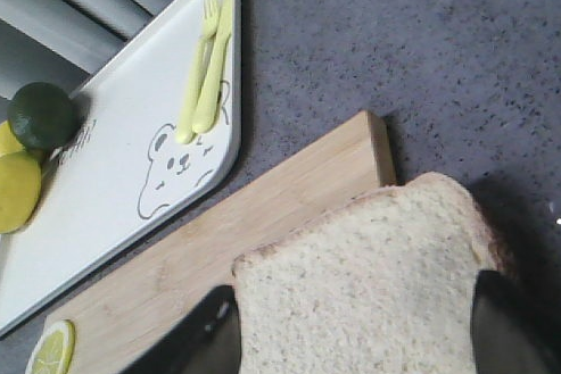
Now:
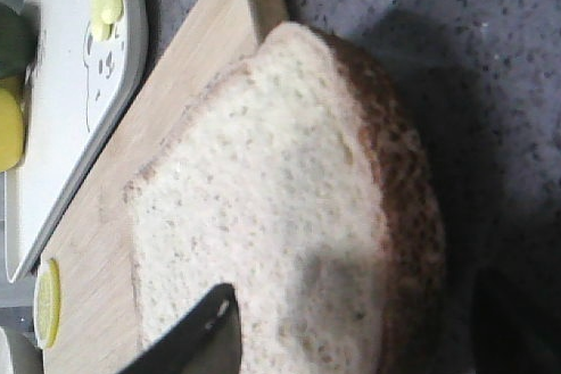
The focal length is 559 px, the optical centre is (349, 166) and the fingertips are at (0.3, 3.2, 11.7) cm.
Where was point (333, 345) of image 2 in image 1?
out of view
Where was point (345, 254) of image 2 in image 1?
[469, 317]
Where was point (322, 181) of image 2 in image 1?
[454, 271]
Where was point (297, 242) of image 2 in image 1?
[427, 308]
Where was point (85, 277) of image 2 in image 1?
[121, 339]
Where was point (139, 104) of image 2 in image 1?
[234, 199]
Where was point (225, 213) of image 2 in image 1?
[354, 285]
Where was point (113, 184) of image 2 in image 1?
[183, 259]
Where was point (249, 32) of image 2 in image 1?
[372, 170]
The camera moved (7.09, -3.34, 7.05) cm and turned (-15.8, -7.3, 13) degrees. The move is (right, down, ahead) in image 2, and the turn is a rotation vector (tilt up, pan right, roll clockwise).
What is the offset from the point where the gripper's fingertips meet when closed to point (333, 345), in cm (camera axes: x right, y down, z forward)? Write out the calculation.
Match in image 1: out of view, so can't triangulate
Depth by eye ~ 11.9 cm
Right of the camera = (x - centre x) * depth / focal length = (333 - 349) * 11.9 / 559 = -0.3 cm
Down from the camera = (y - centre y) * depth / focal length = (345 - 166) * 11.9 / 559 = 3.8 cm
From the fingertips = (right, down, depth) - fingertips = (-0.3, 3.8, 11.9) - (0.3, 3.2, 11.7) = (-0.6, 0.6, 0.2) cm
Between the fingers? yes
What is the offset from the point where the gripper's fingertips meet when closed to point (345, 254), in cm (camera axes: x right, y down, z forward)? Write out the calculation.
Match in image 1: (469, 317)
Lens distortion: small
With the camera's turn undone = (469, 317) rotated by (15.8, 7.3, -13) degrees = (555, 124)
Shift in x = 555 - 345 = 210 px
Pixels from centre = 555 - 349 = 206 px
Depth = (focal length * move right - pixels from centre * move ahead) / shift = (559 * 7.09 - 206 * 7.05) / 210 = (3963.31 - 1452.3) / 210 = 2511.01 / 210 = 12.0 cm
Right of the camera = (x - centre x) * depth / focal length = (345 - 349) * 12.0 / 559 = -0.1 cm
Down from the camera = (y - centre y) * depth / focal length = (254 - 166) * 12.0 / 559 = 1.9 cm
From the fingertips = (right, down, depth) - fingertips = (-0.1, 1.9, 12.0) - (0.3, 3.2, 11.7) = (-0.4, -1.3, 0.3) cm
Between the fingers? maybe
